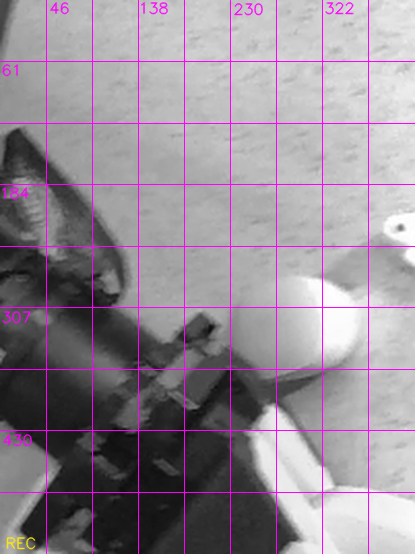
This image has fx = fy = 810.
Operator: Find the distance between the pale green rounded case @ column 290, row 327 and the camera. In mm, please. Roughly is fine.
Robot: about 325 mm
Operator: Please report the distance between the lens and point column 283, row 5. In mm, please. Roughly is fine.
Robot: about 390 mm
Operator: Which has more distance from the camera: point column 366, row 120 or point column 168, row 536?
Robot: point column 366, row 120
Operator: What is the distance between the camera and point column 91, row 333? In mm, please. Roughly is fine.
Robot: about 262 mm
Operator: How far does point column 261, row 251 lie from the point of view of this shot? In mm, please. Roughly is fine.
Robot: about 380 mm
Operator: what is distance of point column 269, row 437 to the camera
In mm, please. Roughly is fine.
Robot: about 275 mm
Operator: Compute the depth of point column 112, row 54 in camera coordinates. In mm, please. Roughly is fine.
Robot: about 502 mm
